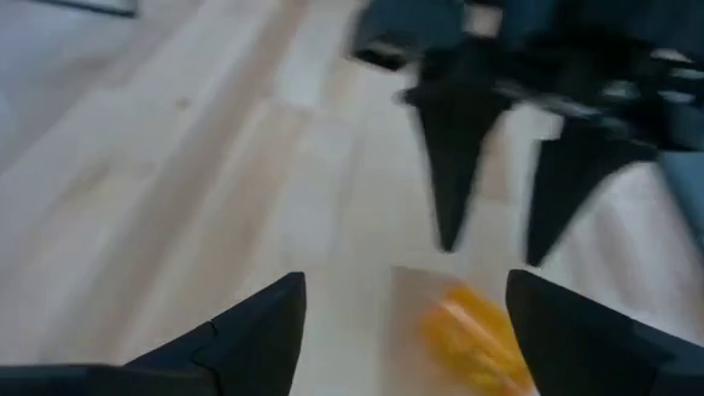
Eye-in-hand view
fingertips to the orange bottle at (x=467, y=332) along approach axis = 9.1 cm.
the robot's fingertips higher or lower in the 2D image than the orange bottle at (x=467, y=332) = Higher.
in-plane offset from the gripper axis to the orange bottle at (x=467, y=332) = Right by 4.5 cm, then down by 8.0 cm.
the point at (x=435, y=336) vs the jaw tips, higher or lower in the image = Lower.
